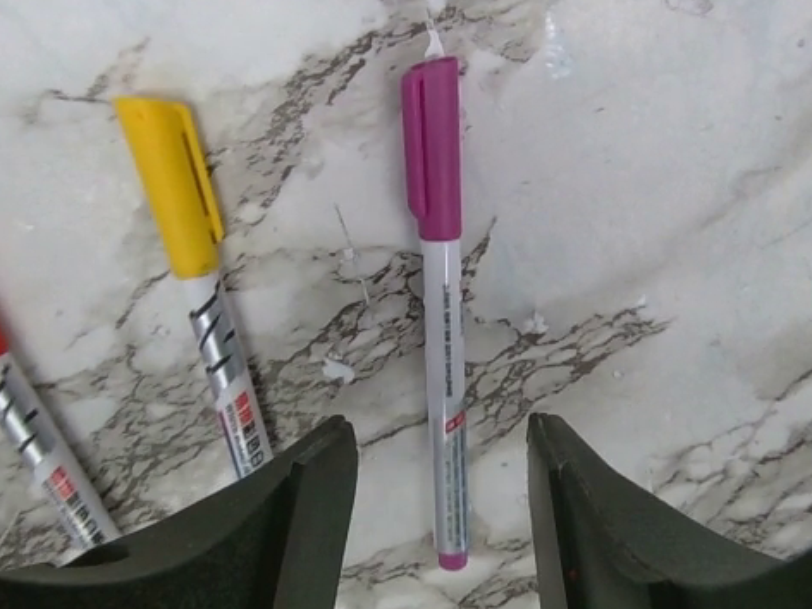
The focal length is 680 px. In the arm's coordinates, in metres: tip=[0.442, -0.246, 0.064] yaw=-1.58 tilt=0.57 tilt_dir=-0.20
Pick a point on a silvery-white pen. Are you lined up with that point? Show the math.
Silvery-white pen: at (429, 85)
Going straight down, the gripper lands at: (429, 376)
Offset right in the image ≈ 0.000 m
Offset up in the image ≈ 0.072 m
Image right, in the arm's axes = (cos(yaw), sin(yaw)) = (cos(-1.58), sin(-1.58)) = (-0.009, -1.000)
Image up, in the arm's axes = (-sin(yaw), cos(yaw)) = (1.000, -0.009)
Move = offset right * image right + offset up * image up = 0.000 * (-0.009, -1.000) + 0.072 * (1.000, -0.009) = (0.072, -0.001) m
Goal = tip + move = (0.442, -0.246) + (0.072, -0.001) = (0.514, -0.247) m
Length of the move = sqrt(0.072^2 + (-0.001)^2) = 0.072 m
Lined up (within 0.02 m)? 0.072 >= 0.02, so no
